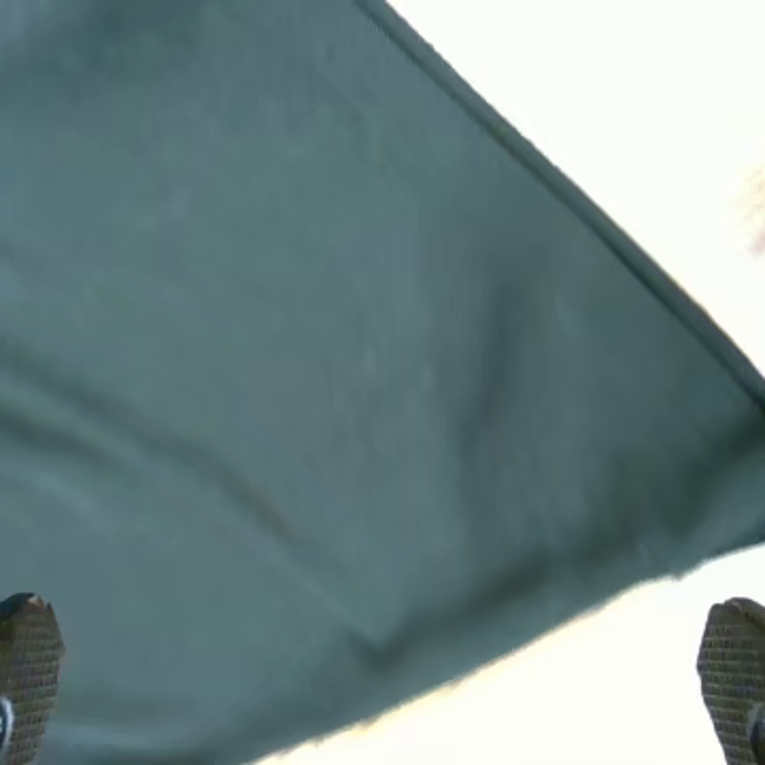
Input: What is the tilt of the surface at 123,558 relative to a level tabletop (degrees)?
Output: 0
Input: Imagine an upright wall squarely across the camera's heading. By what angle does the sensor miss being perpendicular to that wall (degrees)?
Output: 32
